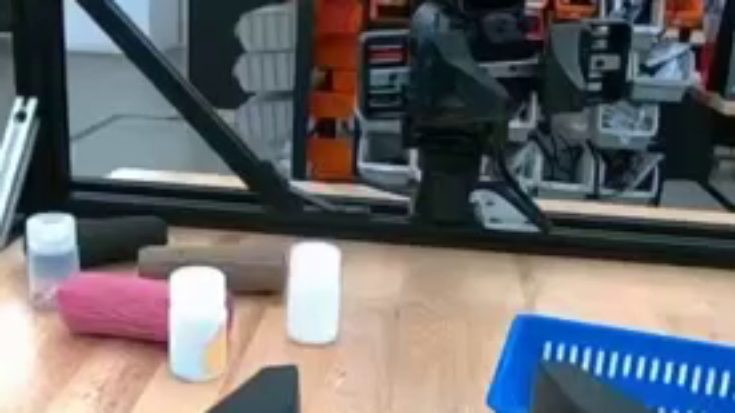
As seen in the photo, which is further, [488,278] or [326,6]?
[326,6]

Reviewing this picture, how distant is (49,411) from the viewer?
1.511 feet

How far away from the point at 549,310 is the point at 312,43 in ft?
6.687

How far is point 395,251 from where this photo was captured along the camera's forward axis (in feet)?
2.418

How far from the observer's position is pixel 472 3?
58.2cm

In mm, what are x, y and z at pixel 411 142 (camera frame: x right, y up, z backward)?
(37, 54, -749)

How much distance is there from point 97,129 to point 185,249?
2.707m

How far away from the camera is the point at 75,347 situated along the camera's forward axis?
21.10 inches

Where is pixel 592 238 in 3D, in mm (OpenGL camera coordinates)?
(194, -28, -752)

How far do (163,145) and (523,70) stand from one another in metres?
2.715

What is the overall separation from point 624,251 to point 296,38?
1996 mm

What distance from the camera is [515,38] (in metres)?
0.581

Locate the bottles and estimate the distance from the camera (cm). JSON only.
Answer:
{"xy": [193, 321], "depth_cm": 48.8}

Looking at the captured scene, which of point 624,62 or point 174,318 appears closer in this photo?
point 174,318

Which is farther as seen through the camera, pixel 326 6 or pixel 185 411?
pixel 326 6

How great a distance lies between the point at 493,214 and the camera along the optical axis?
0.774 m

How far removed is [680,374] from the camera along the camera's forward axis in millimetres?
452

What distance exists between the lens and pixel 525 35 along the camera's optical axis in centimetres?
58.1
